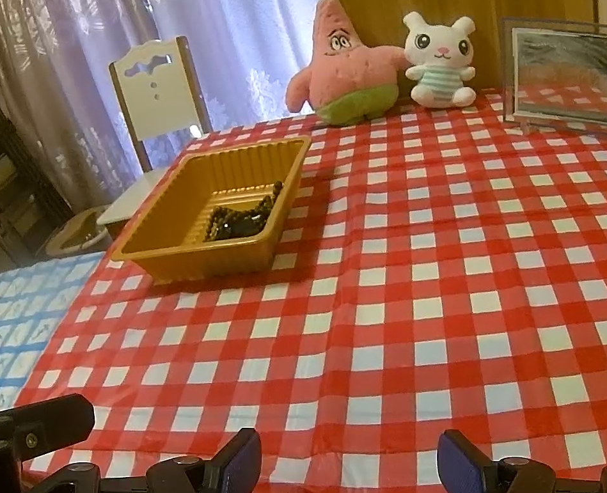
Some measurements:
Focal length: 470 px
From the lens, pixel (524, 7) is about 73.4 cm away.
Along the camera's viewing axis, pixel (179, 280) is 57.2 cm out.
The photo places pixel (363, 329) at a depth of 42.2 cm.
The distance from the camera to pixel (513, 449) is 28.3 cm.
